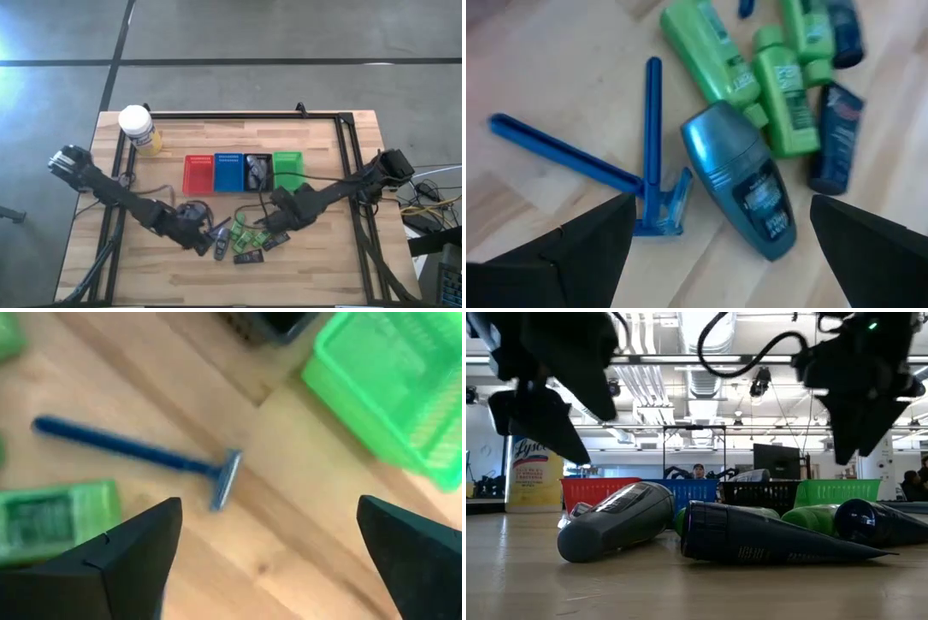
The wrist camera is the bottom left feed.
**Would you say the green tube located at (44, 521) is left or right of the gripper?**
That's left.

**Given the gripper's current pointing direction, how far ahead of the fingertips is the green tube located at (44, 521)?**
That'd be 2.2 cm.

